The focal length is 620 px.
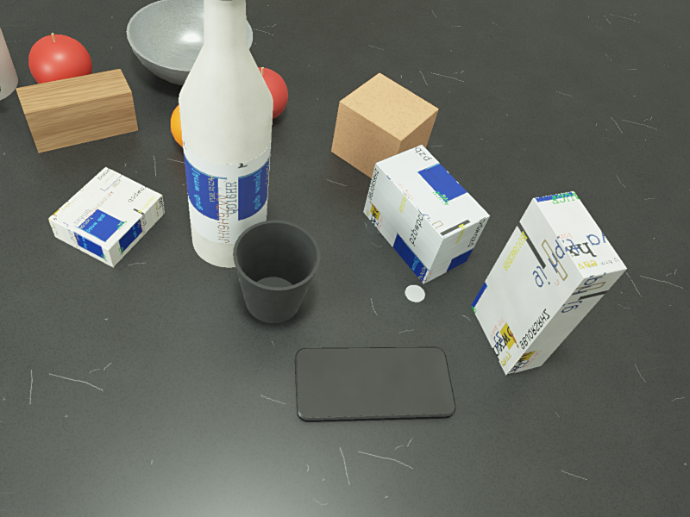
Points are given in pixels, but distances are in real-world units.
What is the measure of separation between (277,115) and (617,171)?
447 millimetres

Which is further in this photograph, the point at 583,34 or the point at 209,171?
the point at 583,34

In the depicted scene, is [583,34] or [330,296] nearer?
[330,296]

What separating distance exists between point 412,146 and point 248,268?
248 millimetres

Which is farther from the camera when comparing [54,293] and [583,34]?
[583,34]

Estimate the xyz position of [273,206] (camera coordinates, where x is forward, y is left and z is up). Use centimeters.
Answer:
(68.9, 8.0, 5.8)

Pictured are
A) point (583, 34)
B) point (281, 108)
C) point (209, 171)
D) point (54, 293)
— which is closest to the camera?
point (209, 171)

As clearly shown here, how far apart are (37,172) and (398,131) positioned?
395 mm

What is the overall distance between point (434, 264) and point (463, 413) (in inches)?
5.90

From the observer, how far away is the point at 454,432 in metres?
0.561

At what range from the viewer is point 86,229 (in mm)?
599

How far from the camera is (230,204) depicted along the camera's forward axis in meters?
0.554

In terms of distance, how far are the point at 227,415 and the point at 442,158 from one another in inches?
16.47

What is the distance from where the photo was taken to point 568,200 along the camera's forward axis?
514 millimetres

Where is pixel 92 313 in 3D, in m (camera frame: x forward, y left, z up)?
(0.581, 0.238, -0.052)

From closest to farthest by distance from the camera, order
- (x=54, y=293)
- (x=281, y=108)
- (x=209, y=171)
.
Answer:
(x=209, y=171), (x=54, y=293), (x=281, y=108)

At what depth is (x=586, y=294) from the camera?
0.496m

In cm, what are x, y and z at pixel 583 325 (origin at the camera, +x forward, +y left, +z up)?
(65.2, -25.3, -7.1)

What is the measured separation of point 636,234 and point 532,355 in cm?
26.7

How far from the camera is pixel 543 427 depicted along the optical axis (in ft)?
1.892

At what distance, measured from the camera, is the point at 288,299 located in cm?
55.6

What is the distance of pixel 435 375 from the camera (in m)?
0.584

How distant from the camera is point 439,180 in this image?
2.086ft
